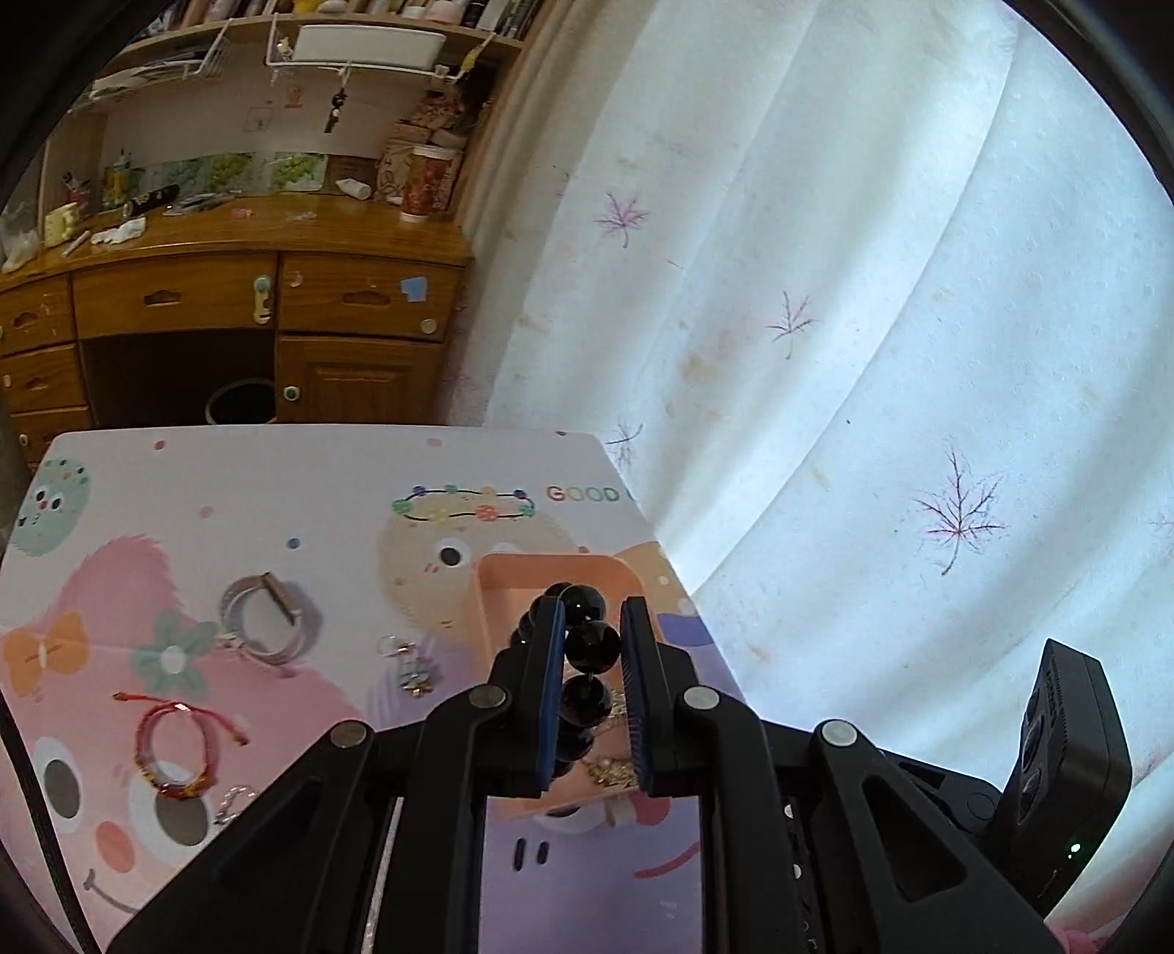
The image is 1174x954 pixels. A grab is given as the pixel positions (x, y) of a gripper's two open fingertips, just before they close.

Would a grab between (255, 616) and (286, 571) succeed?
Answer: Yes

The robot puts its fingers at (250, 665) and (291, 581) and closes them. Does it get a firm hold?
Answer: Yes

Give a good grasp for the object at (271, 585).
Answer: [[263, 613], [295, 587]]

